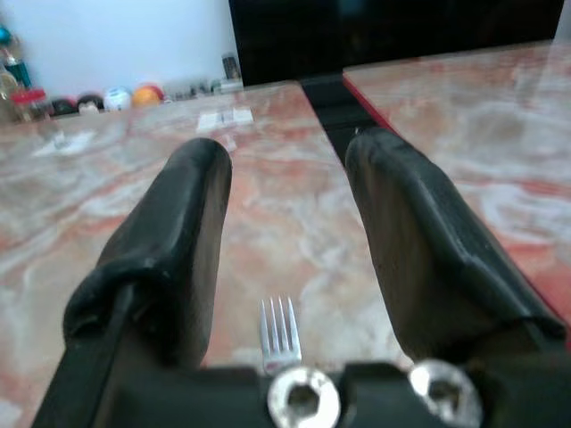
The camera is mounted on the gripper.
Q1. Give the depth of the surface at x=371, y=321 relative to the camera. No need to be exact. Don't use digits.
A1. Two hundred twenty-four millimetres

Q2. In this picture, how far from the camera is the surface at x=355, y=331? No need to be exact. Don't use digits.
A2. Two hundred eighteen millimetres

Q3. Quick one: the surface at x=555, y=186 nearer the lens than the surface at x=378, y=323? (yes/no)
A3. No

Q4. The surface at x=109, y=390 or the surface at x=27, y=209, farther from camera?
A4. The surface at x=27, y=209

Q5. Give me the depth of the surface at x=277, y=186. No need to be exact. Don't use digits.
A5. Four hundred one millimetres

